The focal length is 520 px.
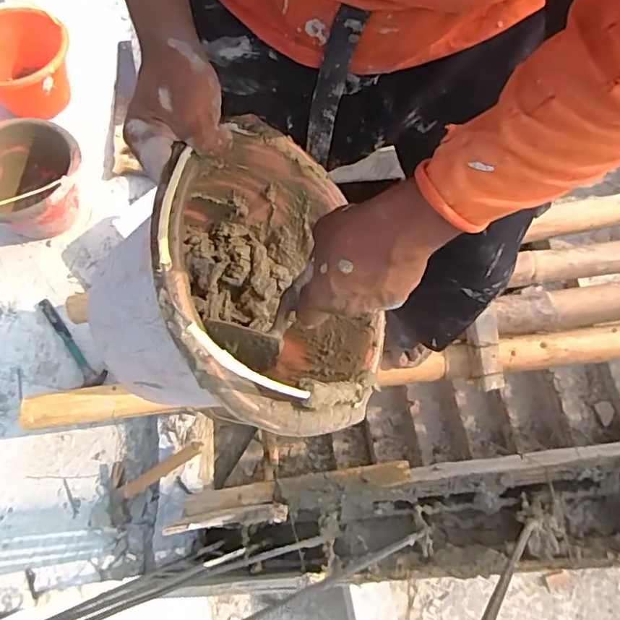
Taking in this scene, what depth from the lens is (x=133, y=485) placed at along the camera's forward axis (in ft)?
3.694

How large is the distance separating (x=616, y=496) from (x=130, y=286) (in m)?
0.689

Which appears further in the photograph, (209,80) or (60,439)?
(60,439)

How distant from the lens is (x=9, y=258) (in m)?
1.295

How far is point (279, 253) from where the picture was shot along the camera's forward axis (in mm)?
596

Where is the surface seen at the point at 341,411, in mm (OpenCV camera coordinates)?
(27, 86, 447)

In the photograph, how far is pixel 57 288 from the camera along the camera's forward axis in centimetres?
128.4

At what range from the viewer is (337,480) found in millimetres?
957

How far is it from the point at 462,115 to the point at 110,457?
1048 mm

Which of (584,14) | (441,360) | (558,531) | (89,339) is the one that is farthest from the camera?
(89,339)

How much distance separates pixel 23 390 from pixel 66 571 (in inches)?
15.96

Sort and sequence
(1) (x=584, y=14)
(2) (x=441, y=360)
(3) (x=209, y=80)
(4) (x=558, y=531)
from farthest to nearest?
(2) (x=441, y=360) → (4) (x=558, y=531) → (3) (x=209, y=80) → (1) (x=584, y=14)

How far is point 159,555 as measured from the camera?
3.508 feet

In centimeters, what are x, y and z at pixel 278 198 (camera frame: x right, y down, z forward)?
(-3.4, -12.1, 55.1)

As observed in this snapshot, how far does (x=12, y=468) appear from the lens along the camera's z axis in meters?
1.167

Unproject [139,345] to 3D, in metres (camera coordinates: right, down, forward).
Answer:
(-0.142, 0.029, 0.428)

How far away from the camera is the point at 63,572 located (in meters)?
1.104

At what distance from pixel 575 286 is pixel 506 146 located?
36.41 inches

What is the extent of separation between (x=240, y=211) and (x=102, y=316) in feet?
0.601

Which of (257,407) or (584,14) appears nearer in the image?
(584,14)

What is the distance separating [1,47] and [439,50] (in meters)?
1.354

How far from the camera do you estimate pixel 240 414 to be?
0.372 meters

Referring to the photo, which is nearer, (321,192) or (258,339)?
(258,339)
